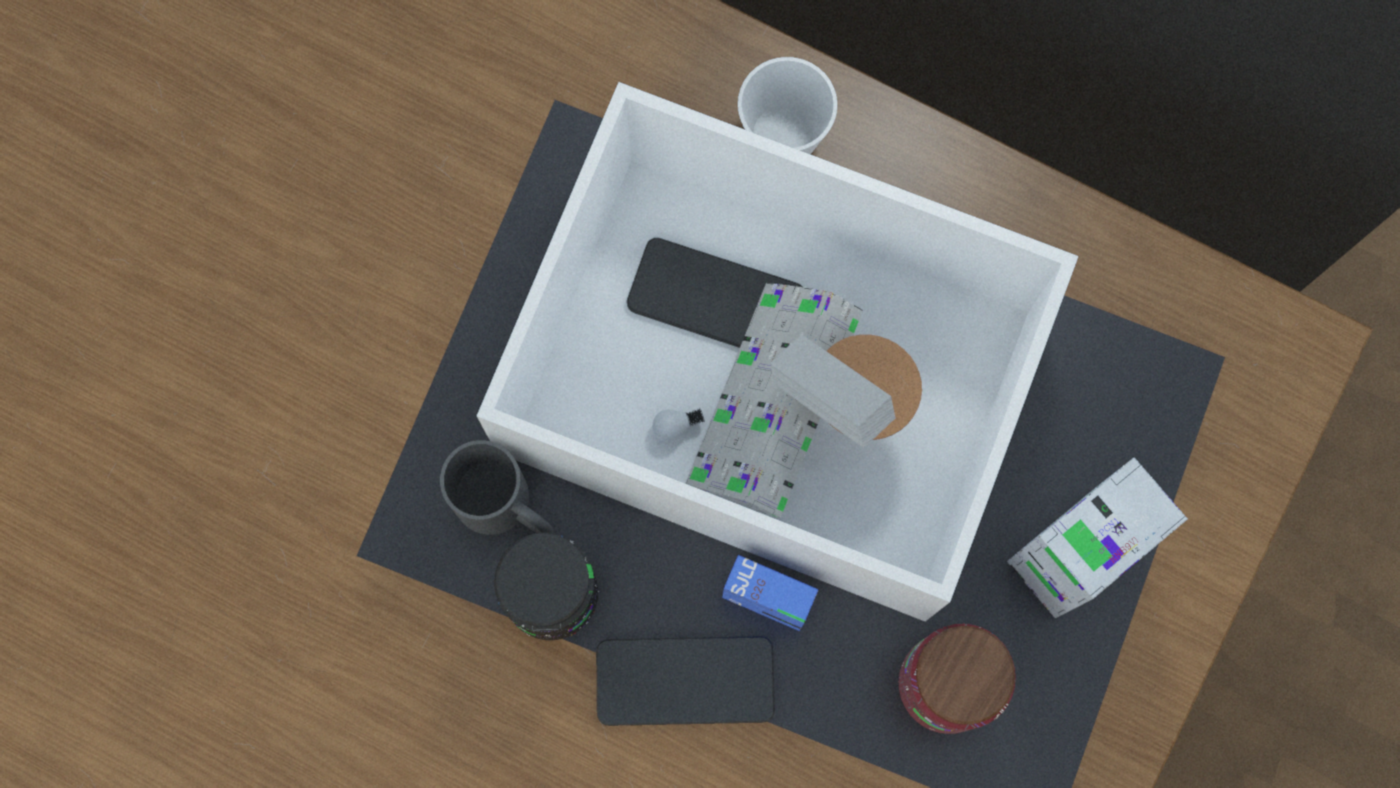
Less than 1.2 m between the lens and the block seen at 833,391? nope
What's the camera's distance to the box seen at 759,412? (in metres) 1.72
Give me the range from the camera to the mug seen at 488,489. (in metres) 1.79
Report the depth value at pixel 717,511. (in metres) 1.62
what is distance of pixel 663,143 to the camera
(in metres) 1.76
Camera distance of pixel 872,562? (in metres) 1.61
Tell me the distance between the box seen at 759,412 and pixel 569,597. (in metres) 0.22
